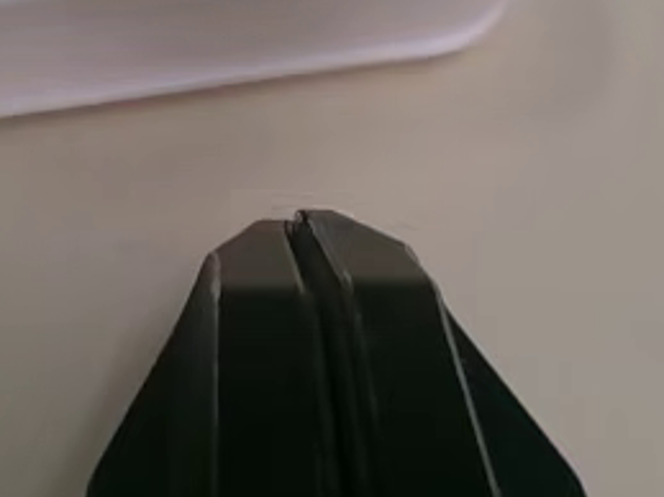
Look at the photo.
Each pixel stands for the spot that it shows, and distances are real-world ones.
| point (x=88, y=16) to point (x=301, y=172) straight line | 29 mm |
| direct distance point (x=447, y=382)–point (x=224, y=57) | 48 mm |
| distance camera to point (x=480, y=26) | 117 mm |
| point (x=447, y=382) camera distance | 67 mm |
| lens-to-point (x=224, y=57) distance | 102 mm |
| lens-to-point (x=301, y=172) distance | 110 mm |
